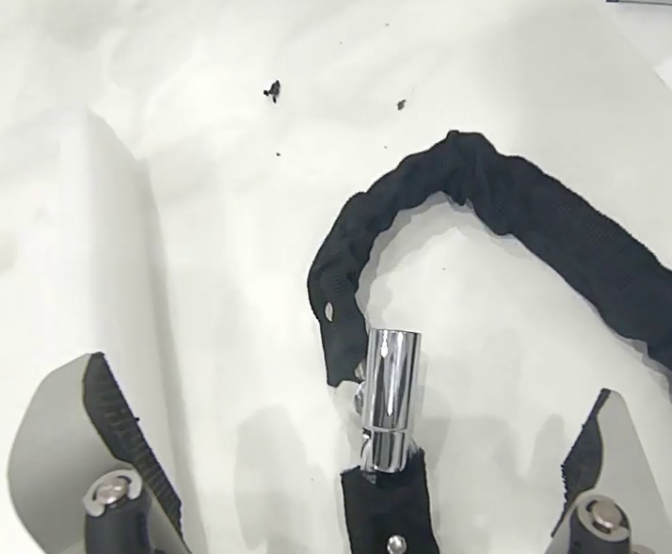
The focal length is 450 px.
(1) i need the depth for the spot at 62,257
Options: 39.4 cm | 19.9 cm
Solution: 19.9 cm
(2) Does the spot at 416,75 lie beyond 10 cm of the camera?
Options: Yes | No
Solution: Yes
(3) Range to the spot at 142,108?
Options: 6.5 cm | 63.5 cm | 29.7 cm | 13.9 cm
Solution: 29.7 cm
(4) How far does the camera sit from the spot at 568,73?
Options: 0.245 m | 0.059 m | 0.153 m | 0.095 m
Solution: 0.245 m
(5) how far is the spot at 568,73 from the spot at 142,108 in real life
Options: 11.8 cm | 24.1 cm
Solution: 24.1 cm
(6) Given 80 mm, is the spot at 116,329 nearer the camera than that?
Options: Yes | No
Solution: No
